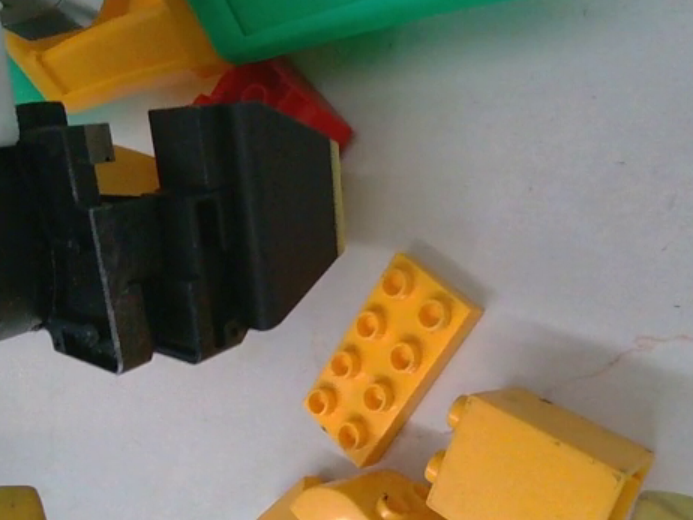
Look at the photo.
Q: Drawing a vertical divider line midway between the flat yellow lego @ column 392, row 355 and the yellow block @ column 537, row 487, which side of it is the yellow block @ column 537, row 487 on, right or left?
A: right
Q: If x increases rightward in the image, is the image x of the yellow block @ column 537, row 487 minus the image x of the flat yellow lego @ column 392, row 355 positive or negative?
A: positive
